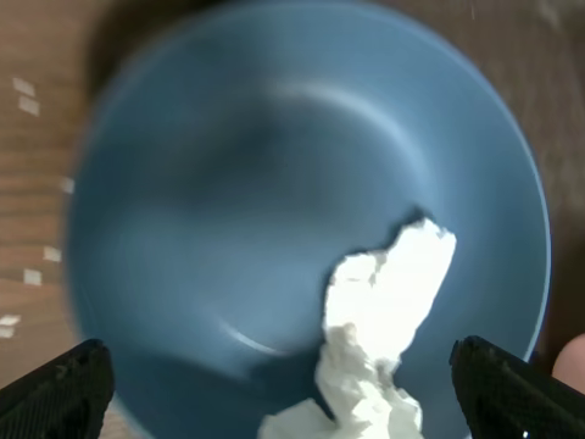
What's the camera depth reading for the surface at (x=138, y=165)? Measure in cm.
17.0
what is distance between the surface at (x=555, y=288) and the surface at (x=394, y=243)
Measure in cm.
10.5
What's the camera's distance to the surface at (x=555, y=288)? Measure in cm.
23.3
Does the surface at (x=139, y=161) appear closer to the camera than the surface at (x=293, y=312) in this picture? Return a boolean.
True
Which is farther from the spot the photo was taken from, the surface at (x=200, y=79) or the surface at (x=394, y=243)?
surface at (x=394, y=243)
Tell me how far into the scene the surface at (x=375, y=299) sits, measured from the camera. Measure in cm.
19.4
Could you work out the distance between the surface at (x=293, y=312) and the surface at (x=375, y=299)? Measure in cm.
4.1
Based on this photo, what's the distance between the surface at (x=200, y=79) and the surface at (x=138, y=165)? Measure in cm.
4.7
